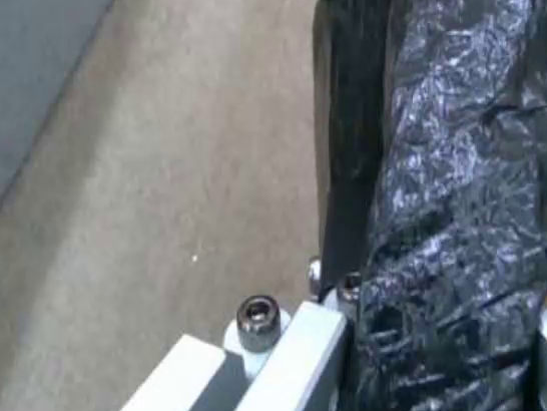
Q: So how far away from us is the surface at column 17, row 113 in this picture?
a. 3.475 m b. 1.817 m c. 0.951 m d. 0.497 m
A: d
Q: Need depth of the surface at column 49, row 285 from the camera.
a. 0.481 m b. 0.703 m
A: a
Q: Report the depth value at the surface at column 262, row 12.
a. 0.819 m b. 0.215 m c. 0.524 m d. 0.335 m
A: c
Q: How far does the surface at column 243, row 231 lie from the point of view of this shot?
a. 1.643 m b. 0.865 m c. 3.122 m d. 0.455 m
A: d
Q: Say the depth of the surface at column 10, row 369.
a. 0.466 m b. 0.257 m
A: a
